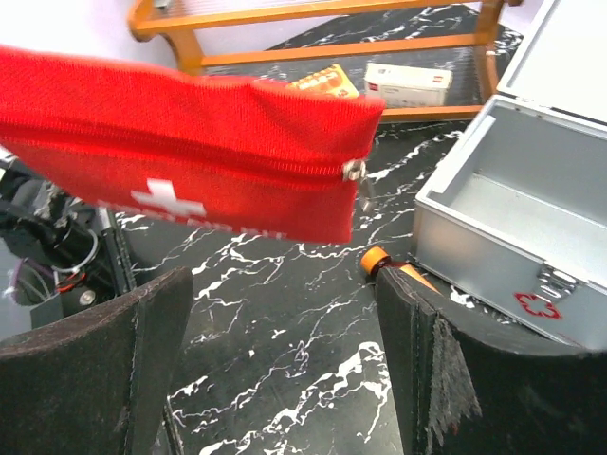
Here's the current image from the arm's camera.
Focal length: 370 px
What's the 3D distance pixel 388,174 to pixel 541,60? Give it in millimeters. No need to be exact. 202mm.
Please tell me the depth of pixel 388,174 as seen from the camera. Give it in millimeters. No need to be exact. 494mm.
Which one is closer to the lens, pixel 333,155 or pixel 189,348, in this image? Pixel 333,155.
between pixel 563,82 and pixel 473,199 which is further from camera Pixel 473,199.
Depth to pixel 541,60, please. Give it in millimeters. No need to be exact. 382mm.
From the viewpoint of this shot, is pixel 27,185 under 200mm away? Nope.
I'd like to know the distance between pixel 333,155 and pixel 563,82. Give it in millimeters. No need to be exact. 368mm.
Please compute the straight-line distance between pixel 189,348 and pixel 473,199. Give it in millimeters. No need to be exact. 372mm.
